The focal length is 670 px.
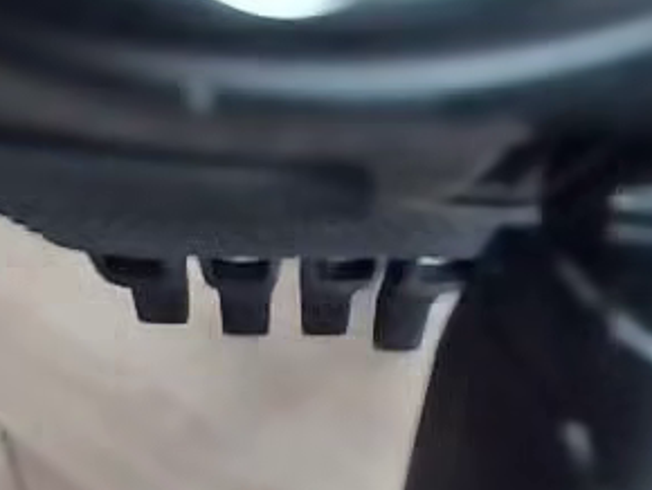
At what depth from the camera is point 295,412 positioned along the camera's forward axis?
20.4 cm

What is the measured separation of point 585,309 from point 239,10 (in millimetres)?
31

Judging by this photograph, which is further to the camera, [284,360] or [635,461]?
[284,360]

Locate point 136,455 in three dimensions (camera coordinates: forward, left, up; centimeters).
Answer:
(26.8, 8.1, -8.9)

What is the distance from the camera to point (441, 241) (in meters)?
0.073

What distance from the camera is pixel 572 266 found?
51 millimetres

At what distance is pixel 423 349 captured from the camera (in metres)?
0.169

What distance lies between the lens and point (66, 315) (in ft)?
0.890

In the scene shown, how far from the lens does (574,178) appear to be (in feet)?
0.171

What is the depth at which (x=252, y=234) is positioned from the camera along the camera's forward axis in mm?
74

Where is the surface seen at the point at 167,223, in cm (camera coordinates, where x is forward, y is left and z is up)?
(7.2, 1.7, 0.2)

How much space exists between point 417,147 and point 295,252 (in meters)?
0.031

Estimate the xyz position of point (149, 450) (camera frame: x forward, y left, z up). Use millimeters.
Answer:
(261, 73, -84)

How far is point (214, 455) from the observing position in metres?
0.234

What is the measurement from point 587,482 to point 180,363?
20.1cm

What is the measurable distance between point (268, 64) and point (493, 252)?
0.027m

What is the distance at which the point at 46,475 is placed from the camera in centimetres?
33.5

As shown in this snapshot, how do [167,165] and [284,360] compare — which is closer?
[167,165]

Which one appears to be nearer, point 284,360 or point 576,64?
point 576,64

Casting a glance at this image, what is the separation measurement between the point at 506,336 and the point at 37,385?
0.298 metres

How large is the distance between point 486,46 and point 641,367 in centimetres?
2.3
